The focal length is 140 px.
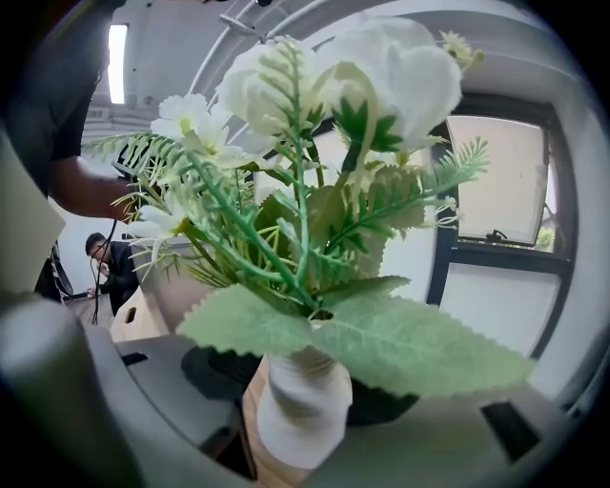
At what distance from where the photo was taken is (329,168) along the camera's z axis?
0.912m

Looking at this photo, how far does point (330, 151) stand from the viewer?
2.943 feet

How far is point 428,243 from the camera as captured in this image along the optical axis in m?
0.625
